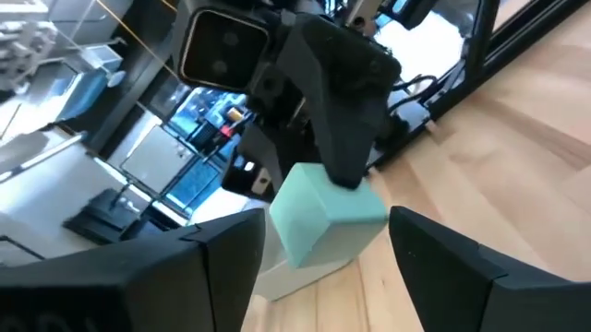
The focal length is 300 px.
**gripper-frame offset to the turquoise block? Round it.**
Left: 0 cm, up: 1 cm, back: 1 cm

